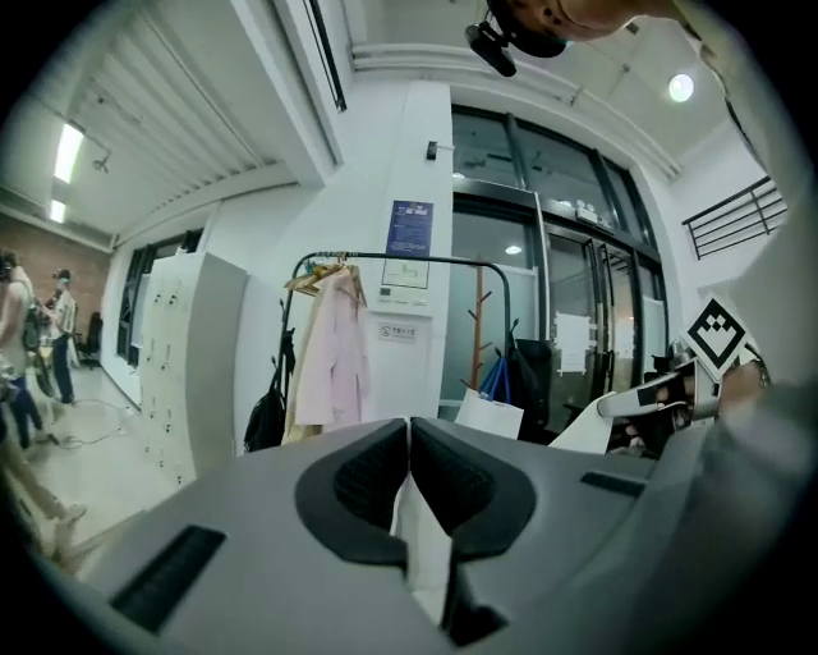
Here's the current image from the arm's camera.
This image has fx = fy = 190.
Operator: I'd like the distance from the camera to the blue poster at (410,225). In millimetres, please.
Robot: 1286 millimetres
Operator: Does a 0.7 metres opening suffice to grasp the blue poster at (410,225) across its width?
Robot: yes
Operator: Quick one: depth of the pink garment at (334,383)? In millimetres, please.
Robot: 645 millimetres
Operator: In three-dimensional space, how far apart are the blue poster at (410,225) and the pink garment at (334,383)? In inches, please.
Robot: 45.1 inches
